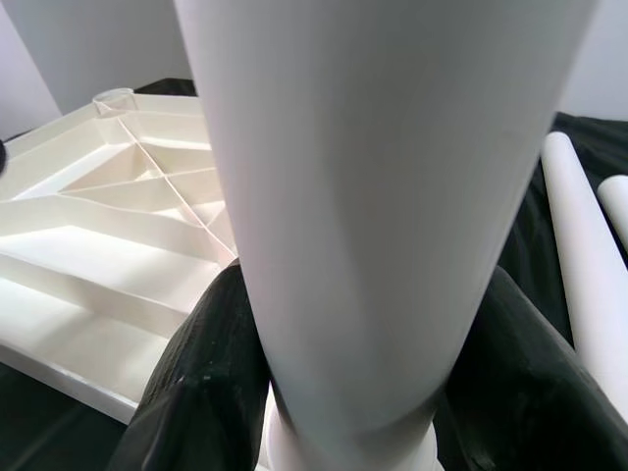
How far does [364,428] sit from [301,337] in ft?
0.070

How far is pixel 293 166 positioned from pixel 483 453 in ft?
0.168

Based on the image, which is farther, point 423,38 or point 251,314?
point 251,314

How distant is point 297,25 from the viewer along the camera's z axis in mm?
42

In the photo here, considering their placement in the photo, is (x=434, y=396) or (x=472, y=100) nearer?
(x=472, y=100)

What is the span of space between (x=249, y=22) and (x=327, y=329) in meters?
0.039

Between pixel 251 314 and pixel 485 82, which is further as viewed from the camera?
pixel 251 314

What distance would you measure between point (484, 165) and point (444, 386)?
3.9 centimetres

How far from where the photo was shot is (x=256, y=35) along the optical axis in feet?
0.144

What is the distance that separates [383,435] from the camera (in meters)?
0.066

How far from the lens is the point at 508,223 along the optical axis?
0.184ft

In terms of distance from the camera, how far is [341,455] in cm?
7.0

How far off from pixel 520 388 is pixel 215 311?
46mm

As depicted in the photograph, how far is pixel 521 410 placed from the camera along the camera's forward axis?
2.21 inches

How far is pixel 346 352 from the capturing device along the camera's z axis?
5.5 centimetres

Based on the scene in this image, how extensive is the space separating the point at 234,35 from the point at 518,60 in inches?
1.25

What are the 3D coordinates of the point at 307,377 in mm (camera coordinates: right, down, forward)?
(-1, 22, 61)

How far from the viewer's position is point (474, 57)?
0.138 feet

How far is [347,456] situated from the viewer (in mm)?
70

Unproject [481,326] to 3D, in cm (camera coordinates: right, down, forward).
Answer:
(2.5, 1.4, 6.0)

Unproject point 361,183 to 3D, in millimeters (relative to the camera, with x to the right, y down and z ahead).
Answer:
(6, -6, 50)
